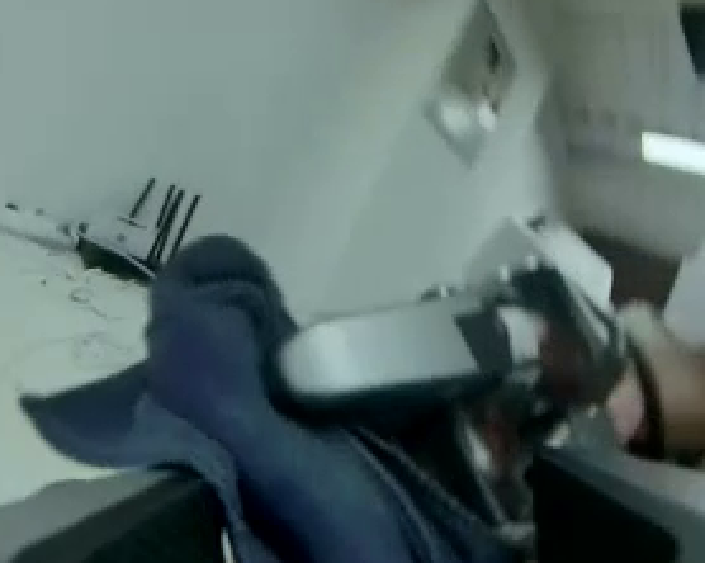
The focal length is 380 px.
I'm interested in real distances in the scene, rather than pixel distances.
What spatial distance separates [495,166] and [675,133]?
1.726 meters

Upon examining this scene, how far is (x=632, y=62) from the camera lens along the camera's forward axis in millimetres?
1722

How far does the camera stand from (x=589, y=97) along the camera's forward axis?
224.3 cm

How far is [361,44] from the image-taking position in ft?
3.659

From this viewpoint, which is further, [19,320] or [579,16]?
[579,16]

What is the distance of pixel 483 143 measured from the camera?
144.0 cm

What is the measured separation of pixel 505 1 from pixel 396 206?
0.944m

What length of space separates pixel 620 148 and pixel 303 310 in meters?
2.880

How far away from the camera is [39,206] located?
0.731 m

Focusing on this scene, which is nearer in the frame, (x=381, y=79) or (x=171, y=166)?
(x=171, y=166)

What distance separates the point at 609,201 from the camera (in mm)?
2989

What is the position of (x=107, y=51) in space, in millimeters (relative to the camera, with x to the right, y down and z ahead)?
(-553, -512, 697)

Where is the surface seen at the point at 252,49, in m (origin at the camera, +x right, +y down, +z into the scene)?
(-0.273, -0.623, 0.915)

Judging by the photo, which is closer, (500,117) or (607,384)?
(607,384)

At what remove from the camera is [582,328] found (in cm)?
12.7

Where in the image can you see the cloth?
[297,503]

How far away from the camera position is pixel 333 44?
3.469 ft

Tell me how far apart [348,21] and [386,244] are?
0.732 metres
